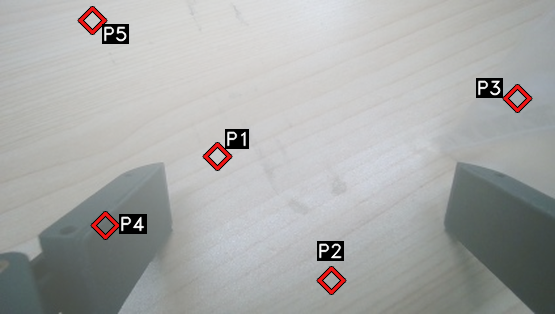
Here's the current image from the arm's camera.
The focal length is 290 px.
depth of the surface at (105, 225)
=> Around 5.9 centimetres.
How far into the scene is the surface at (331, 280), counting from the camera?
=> Approximately 9.7 centimetres.
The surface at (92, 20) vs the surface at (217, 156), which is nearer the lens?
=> The surface at (217, 156) is in front.
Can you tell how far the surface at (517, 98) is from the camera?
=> It's roughly 12.6 centimetres from the lens.
